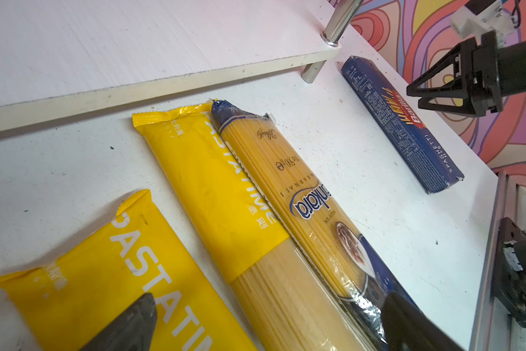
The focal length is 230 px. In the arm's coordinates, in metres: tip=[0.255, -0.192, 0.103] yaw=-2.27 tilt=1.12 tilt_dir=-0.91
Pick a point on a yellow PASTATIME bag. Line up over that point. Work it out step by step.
Yellow PASTATIME bag: at (318, 350)
Spot straight below the gripper: (222, 324)
Error right in the picture: about 0.065 m
Error up in the picture: about -0.014 m
Picture right, in the arm's axes = (cos(yaw), sin(yaw)) = (cos(-2.27), sin(-2.27)) = (-0.644, -0.765)
Picture up, in the arm's axes = (-sin(yaw), cos(yaw)) = (0.765, -0.644)
Move = error right * picture right + error up * picture up = 0.065 * (-0.644, -0.765) + (-0.014) * (0.765, -0.644) = (-0.053, -0.041) m
Target = tip + move = (0.255, -0.192) + (-0.053, -0.041) = (0.202, -0.233) m
Distance to move = sqrt((-0.053)^2 + (-0.041)^2) = 0.067 m
Lined up before the move (within 0.02 m)? 0.067 >= 0.02, so no
